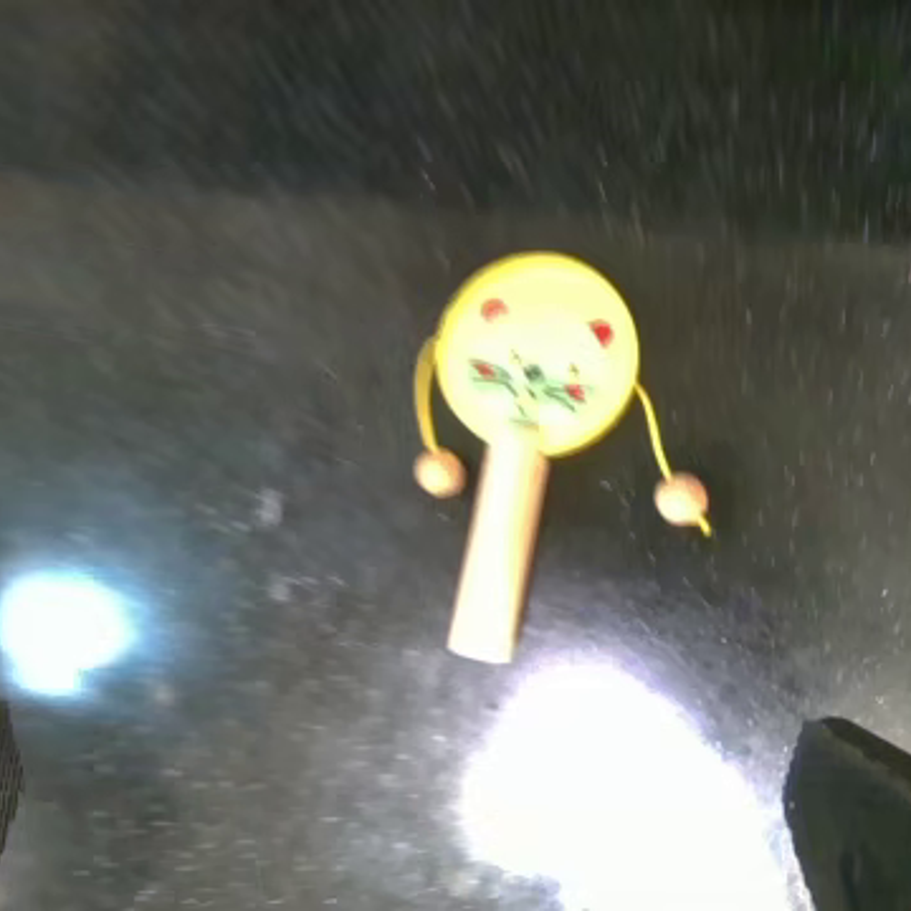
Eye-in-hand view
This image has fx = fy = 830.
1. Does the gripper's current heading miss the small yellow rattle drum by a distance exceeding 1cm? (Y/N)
Y.
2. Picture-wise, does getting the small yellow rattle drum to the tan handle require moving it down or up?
down
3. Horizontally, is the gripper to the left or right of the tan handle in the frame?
left
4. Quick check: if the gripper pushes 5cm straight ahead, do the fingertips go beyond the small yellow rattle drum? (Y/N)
N.
